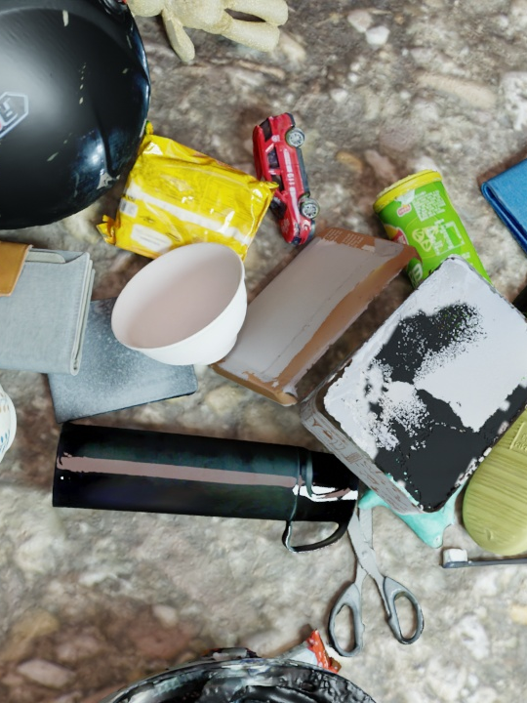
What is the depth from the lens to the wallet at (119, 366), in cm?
76.6
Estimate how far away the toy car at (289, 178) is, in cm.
81.9
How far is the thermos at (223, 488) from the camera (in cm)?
74.0
